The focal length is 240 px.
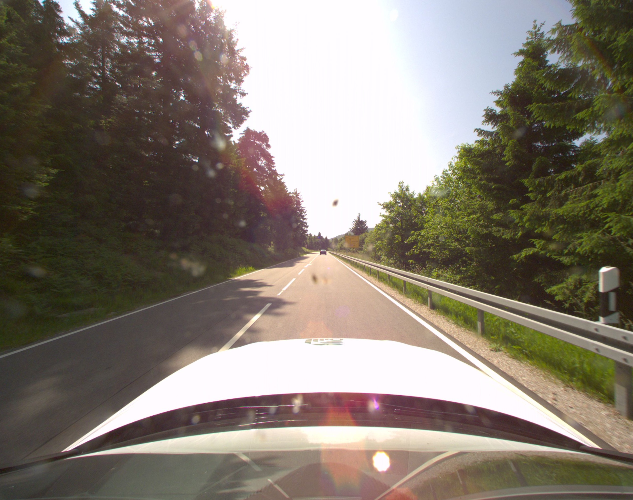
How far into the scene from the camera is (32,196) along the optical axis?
8.94m

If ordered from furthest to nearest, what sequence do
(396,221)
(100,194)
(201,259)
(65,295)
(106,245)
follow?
(396,221), (201,259), (100,194), (106,245), (65,295)

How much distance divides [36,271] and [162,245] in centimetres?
804

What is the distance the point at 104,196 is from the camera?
41.8 ft

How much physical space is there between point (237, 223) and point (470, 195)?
2465 cm

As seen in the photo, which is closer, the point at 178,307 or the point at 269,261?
the point at 178,307

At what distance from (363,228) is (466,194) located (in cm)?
5842

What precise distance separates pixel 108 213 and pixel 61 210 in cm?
418

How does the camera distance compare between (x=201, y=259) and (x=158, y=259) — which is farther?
(x=201, y=259)

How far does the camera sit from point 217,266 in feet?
56.5

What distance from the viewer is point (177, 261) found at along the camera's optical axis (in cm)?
1392

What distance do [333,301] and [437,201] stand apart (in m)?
16.1

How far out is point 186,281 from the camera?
10.5 metres

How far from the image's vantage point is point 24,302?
6.18 metres

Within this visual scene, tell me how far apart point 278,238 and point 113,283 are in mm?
35274

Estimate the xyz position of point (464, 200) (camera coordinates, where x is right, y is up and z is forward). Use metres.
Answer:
(10.36, 3.44, 17.05)

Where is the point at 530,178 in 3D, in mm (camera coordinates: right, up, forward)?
(8964, 2970, 10125)

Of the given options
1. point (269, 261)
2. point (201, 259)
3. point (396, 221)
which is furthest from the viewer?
point (269, 261)

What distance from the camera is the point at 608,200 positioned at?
581 centimetres

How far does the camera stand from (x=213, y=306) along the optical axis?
261 inches

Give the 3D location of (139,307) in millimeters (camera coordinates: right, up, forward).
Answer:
(-5432, -1725, 7082)

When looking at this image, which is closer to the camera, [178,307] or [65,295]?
[178,307]

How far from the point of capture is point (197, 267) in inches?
591
